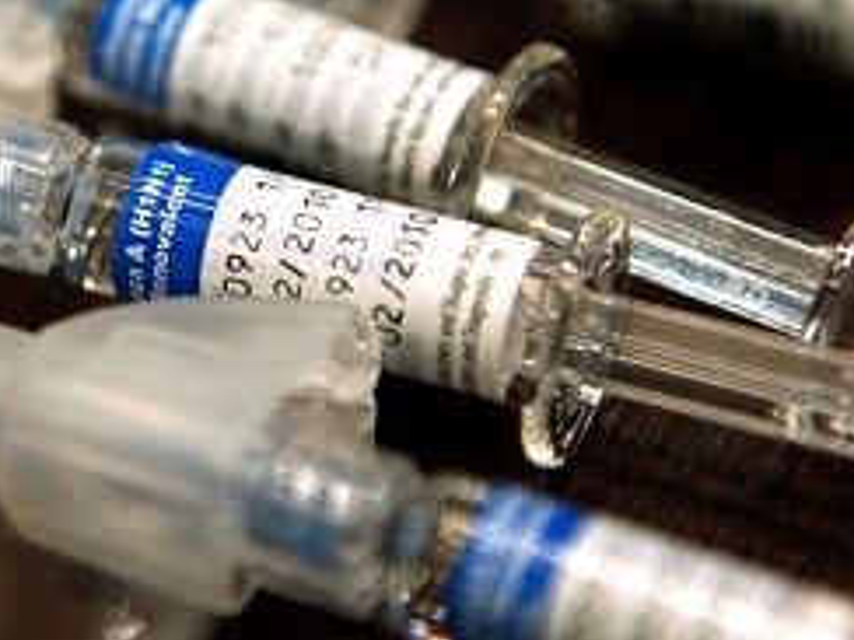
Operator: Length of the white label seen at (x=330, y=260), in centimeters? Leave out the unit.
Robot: 3
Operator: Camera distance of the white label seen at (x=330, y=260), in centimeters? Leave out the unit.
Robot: 23
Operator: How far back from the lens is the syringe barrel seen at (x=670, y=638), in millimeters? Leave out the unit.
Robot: 213
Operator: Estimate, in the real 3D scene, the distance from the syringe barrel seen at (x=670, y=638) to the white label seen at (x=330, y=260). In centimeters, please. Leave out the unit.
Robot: 4
